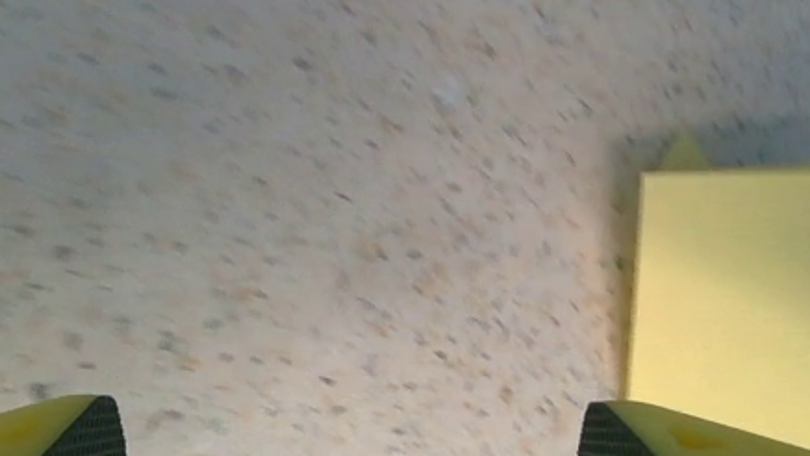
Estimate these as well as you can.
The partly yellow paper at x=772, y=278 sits 155mm from the gripper's fingertips.
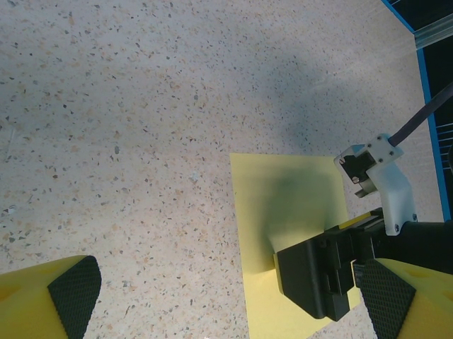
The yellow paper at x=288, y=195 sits 212mm from the gripper's fingertips.
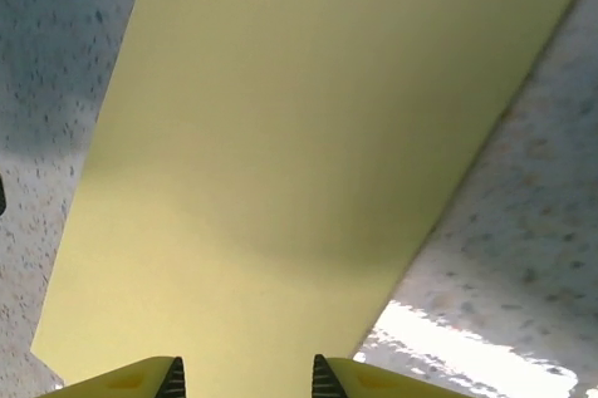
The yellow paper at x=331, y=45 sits 83mm from the gripper's fingertips.
